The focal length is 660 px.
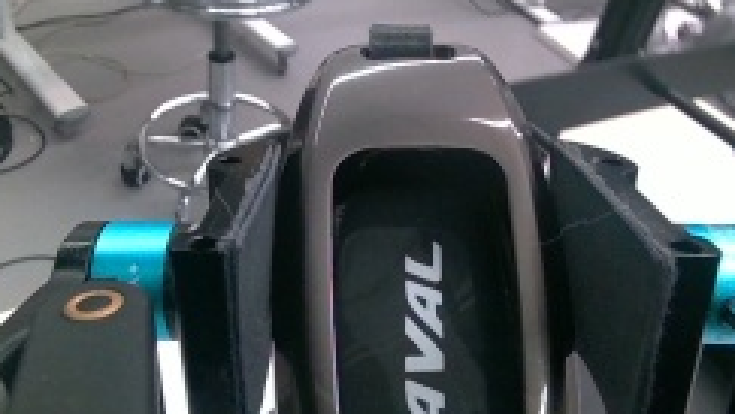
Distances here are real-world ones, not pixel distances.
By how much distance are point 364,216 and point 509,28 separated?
2.22 meters

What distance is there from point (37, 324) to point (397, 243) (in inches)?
1.93

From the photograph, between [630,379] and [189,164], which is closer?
[630,379]

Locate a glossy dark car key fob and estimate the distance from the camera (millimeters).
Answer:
(412, 327), 93 millimeters

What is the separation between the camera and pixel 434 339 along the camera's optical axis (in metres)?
0.09

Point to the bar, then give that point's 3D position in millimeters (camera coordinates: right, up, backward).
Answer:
(654, 77), at (102, 46, -233)

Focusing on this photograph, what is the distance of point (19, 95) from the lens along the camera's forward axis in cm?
149.2

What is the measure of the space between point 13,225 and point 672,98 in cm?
124.4

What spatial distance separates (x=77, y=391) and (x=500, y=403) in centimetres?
5.5

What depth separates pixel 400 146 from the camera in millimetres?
97

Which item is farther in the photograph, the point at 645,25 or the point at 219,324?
the point at 645,25

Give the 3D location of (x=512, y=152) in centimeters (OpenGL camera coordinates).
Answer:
(2.1, 0.8, -9.7)

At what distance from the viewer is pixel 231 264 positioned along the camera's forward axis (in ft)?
0.26

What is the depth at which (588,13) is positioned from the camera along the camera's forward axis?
2.35 metres

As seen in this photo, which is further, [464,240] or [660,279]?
[464,240]

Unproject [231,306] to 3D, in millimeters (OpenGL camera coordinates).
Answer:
(-16, -12, -79)

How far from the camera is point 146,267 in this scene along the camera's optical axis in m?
0.08

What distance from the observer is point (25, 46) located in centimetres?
153.1

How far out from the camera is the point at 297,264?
0.09 metres
